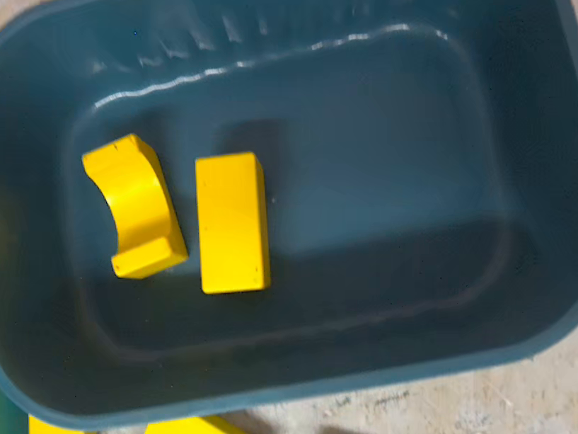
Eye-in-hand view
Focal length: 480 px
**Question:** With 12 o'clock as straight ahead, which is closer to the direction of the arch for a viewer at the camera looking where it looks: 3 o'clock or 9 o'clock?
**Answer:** 9 o'clock

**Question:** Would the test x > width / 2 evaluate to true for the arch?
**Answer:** no

